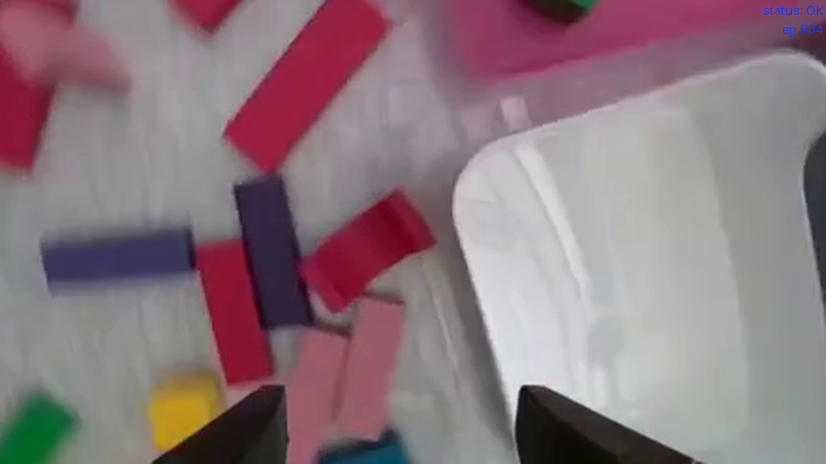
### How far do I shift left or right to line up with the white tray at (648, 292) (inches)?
Right: 5.5 inches

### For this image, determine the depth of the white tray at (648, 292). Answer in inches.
~11.9 inches

